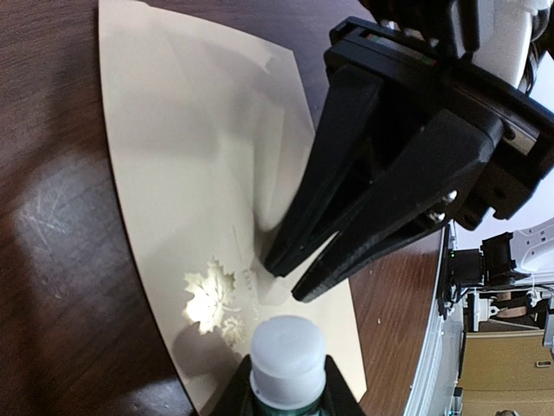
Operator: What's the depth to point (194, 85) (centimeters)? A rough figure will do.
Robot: Approximately 9 cm
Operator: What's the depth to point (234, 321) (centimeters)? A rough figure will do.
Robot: Approximately 10 cm
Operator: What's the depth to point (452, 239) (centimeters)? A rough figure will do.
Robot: Approximately 52 cm
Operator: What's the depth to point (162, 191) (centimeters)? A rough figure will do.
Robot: Approximately 8 cm
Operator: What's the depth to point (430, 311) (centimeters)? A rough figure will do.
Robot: Approximately 36 cm
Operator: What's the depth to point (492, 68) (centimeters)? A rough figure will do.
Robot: Approximately 7 cm
